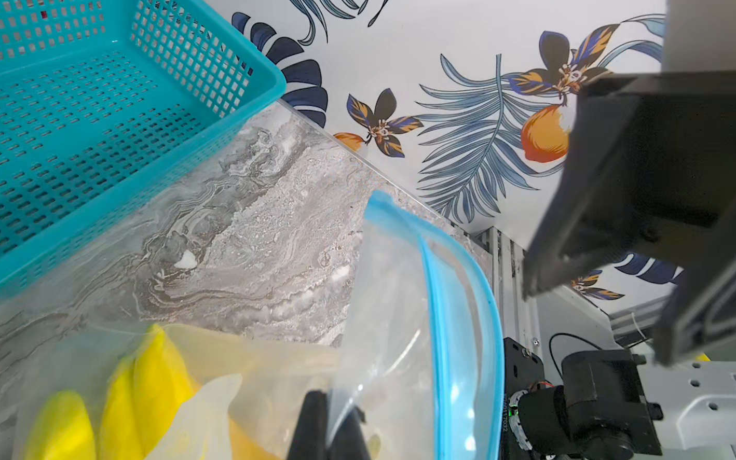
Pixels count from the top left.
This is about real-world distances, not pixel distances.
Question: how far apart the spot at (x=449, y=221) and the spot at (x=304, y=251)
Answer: 36.8cm

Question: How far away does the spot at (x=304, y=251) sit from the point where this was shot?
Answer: 42.0cm

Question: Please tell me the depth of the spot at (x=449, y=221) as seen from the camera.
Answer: 70.1cm

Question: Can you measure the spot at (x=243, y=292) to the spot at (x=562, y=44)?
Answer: 48.6cm

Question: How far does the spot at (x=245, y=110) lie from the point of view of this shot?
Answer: 33.0cm

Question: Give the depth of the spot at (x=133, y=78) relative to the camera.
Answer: 40.1cm

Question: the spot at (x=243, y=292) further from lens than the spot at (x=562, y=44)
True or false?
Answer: false

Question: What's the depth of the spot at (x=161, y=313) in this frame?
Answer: 29.9cm

